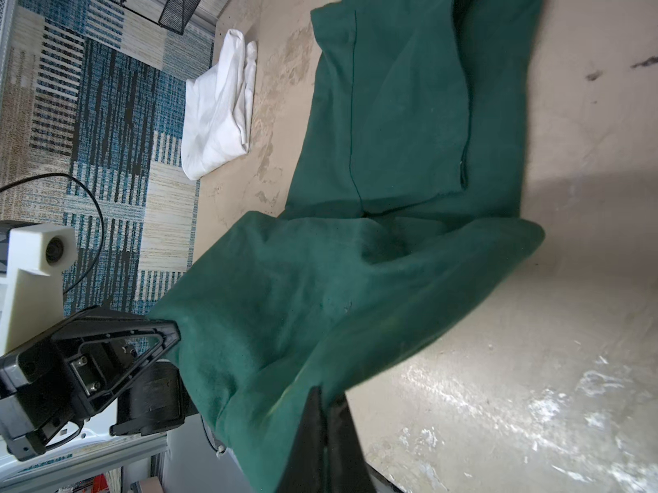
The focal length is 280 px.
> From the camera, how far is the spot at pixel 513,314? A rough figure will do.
19 cm
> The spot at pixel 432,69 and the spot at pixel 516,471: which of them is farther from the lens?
The spot at pixel 432,69
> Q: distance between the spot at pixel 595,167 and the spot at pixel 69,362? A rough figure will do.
37 cm
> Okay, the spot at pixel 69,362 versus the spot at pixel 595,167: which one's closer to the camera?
The spot at pixel 595,167
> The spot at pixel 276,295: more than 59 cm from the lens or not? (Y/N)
N
